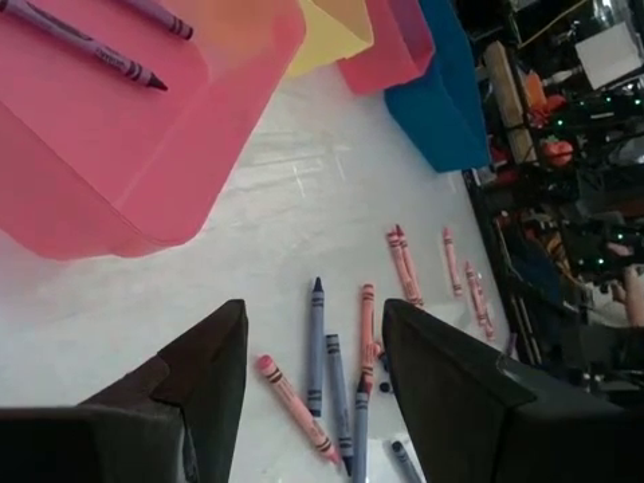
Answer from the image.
Quick one: lateral offset from the jaws to the purple crayon @ (x=58, y=28)?
[A] 10 cm to the left
[B] 10 cm to the right
Answer:
A
Should the jaws be shifted right to match up with the pink tray @ (x=87, y=158)?
[A] Yes
[B] No
Answer:
B
In the hand cam, gripper up or down to aim squarely at the pink tray @ (x=87, y=158)?
[A] down
[B] up
Answer:
B
